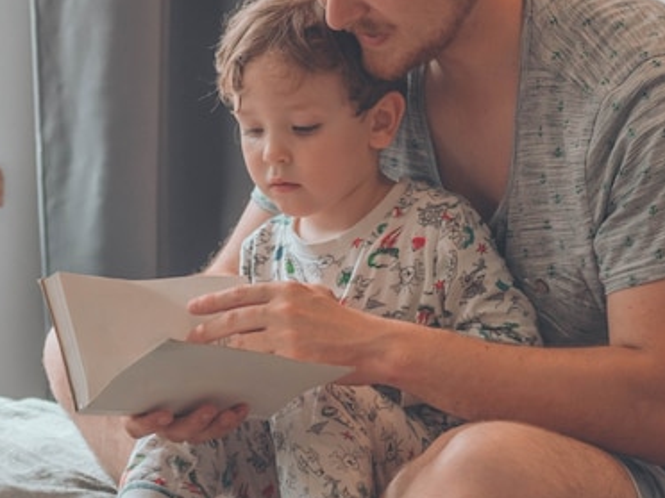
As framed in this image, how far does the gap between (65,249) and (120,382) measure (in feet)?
4.45

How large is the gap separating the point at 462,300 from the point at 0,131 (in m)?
1.37

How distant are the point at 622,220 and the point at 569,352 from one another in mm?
153

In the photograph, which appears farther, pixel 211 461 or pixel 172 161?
pixel 172 161

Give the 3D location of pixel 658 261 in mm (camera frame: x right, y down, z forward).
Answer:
(334, 13, 1628)

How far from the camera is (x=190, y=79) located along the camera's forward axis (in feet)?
9.54

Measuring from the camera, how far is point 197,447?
1696 mm

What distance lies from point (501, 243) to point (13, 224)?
1.34 meters

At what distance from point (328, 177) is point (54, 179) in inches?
42.9

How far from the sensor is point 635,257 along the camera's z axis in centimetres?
165

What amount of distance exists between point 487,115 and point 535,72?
97mm

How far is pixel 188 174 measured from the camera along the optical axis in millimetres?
2934

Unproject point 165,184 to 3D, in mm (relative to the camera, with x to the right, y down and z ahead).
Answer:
(-299, -115, 2850)

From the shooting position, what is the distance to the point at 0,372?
295 centimetres

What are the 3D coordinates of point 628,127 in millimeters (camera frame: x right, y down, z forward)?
(311, -128, 1670)

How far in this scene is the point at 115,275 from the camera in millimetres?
2762

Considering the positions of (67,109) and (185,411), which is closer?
(185,411)

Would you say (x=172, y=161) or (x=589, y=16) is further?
(x=172, y=161)

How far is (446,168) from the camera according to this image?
1916mm

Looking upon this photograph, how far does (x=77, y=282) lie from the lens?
1.61 meters

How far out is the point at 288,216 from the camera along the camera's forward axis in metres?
1.94
